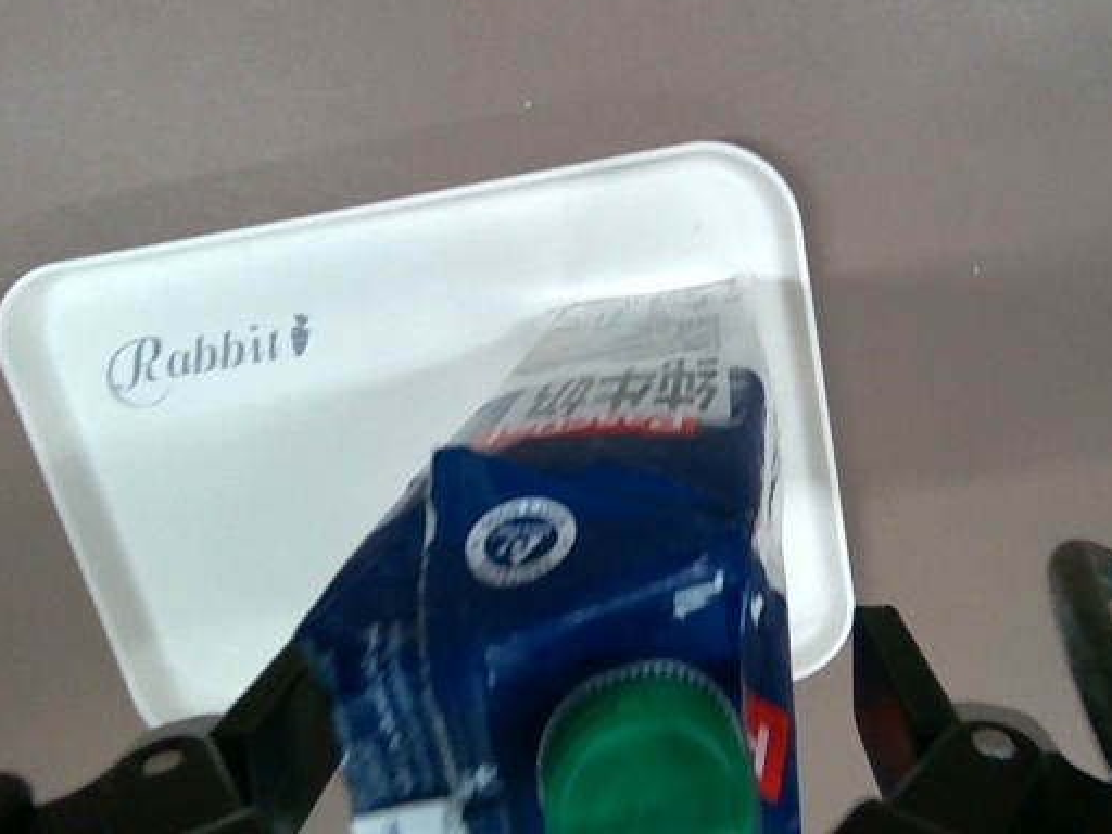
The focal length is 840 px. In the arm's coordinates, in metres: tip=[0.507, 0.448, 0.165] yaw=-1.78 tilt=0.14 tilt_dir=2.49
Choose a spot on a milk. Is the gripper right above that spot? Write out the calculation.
Milk: pixel (615, 533)
Spot straight below the gripper: (605, 622)
Error right in the picture ≈ 0.005 m
Error up in the picture ≈ 0.035 m
Picture right, in the arm's axes = (cos(yaw), sin(yaw)) = (cos(-1.78), sin(-1.78)) = (-0.208, -0.978)
Picture up, in the arm's axes = (-sin(yaw), cos(yaw)) = (0.978, -0.208)
Move = error right × picture right + error up × picture up = 0.005 × (-0.208, -0.978) + 0.035 × (0.978, -0.208) = (0.033, -0.012) m
New position = tip + move = (0.507, 0.448) + (0.033, -0.012) = (0.540, 0.436) m
Distance to move = √(0.033² + (-0.012)²) = 0.035 m
Lined up (within 0.02 m)? 0.035 ≥ 0.02, so no
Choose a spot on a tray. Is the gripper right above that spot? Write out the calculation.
Tray: pixel (398, 402)
Spot straight below the gripper: (605, 622)
Error right in the picture ≈ -0.099 m
Error up in the picture ≈ -0.013 m (measured parallel to the ground, though from here the point appears above the landing spot)
Picture right, in the arm's axes = (cos(yaw), sin(yaw)) = (cos(-1.78), sin(-1.78)) = (-0.208, -0.978)
Picture up, in the arm's axes = (-sin(yaw), cos(yaw)) = (0.978, -0.208)
Move = error right × picture right + error up × picture up = -0.099 × (-0.208, -0.978) + (-0.013) × (0.978, -0.208) = (0.008, 0.100) m
New position = tip + move = (0.507, 0.448) + (0.008, 0.100) = (0.515, 0.548) m
Distance to move = √(0.008² + 0.100²) = 0.100 m
Lined up (within 0.02 m)? 0.100 ≥ 0.02, so no
